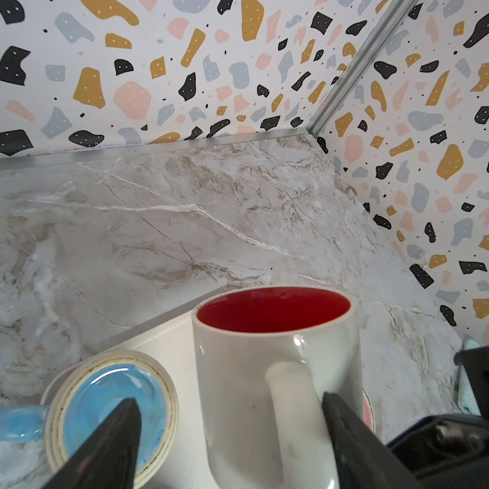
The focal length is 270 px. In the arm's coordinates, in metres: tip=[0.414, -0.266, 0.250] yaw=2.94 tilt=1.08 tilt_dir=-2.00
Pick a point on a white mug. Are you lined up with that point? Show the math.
White mug: pixel (272, 351)
Going straight down, the gripper lands at: (203, 416)
Gap right in the image ≈ 0.013 m
Gap up in the image ≈ 0.018 m
Image right, in the arm's axes = (cos(yaw), sin(yaw)) = (cos(2.94), sin(2.94)) = (-0.980, 0.200)
Image up, in the arm's axes = (-sin(yaw), cos(yaw)) = (-0.200, -0.980)
Move = gap right × image right + gap up × image up = 0.013 × (-0.980, 0.200) + 0.018 × (-0.200, -0.980) = (-0.016, -0.015) m
Goal = tip + move = (0.414, -0.266) + (-0.016, -0.015) = (0.398, -0.281) m
Length of the move = √((-0.016)² + (-0.015)²) = 0.022 m
Lined up (within 0.02 m)? 0.022 ≥ 0.02, so no
